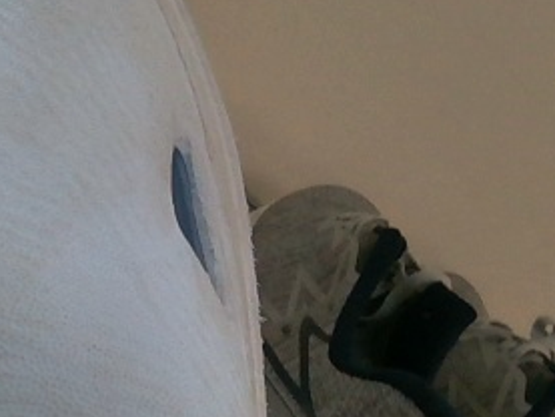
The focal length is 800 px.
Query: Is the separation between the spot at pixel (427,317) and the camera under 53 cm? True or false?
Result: True
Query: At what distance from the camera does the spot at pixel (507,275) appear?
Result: Around 52.4 cm
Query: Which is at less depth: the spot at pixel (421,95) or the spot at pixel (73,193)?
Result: The spot at pixel (73,193)
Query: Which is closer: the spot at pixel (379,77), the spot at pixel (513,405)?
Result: The spot at pixel (513,405)
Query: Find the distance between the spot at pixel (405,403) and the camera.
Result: Around 24.0 cm
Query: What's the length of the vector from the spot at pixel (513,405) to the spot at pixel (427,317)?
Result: Around 5.5 cm
